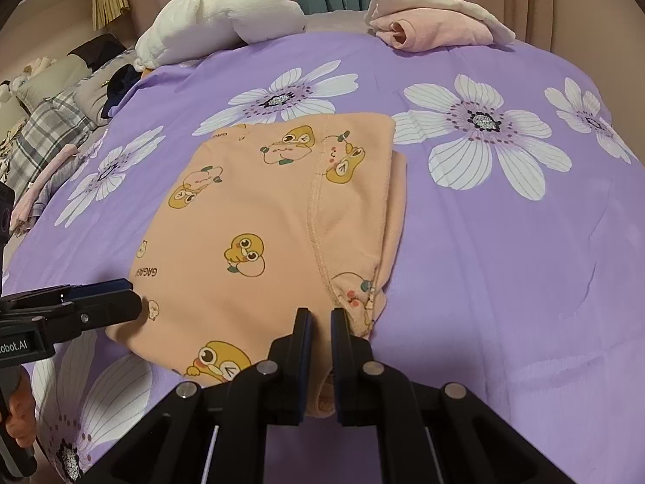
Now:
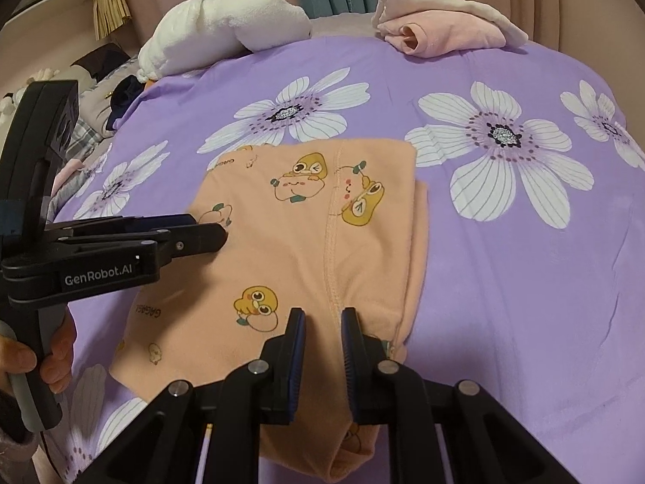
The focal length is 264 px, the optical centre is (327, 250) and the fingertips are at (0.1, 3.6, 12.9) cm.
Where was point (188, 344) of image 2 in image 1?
[184, 297]
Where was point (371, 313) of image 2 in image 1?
[350, 254]
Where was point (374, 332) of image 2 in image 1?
[354, 273]
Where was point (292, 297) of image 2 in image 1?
[277, 241]
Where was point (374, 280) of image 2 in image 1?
[354, 225]
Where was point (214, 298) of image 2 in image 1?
[206, 251]
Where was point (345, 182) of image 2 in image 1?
[330, 149]
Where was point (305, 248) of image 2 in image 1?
[291, 201]
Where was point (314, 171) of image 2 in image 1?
[302, 141]
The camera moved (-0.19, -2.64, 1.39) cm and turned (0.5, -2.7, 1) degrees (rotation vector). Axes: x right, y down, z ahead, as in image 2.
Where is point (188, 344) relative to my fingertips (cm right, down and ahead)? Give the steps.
In image 1: (184, 297)
Lens distortion: too large to triangulate
Depth by eye ≈ 12.1 cm
Right of the camera ≈ -7.4 cm
Down from the camera ≈ 5.1 cm
From the fingertips = (right, down, depth) - fingertips = (-7.4, 5.1, 12.1) - (0.1, 3.6, 12.9) = (-7.5, 1.5, -0.8) cm
Between the fingers? no
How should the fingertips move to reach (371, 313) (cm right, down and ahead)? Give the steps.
In image 1: (350, 254)
Lens distortion: small
With the camera's turn undone = (350, 254) rotated by (-0.5, 2.7, -1) degrees = (363, 256)
Shift in y = 256 - 313 = -57 px
Pixels from centre = 256 - 250 = 6 px
Depth = (focal length × move down - pixels from centre × move ahead) / shift = (264 × (-2.64) - 6 × 1.39) / (-57) = (-696.96 - 8.34) / (-57) = -705.3 / (-57) = 12.4 cm
Right of the camera = (x - centre x) × depth / focal length = (371 - 327) × 12.4 / 264 = 2.1 cm
Down from the camera = (y - centre y) × depth / focal length = (313 - 250) × 12.4 / 264 = 3.0 cm
From the fingertips = (right, down, depth) - fingertips = (2.1, 3.0, 12.4) - (0.1, 3.6, 12.9) = (2.0, -0.6, -0.5) cm
Between the fingers? maybe
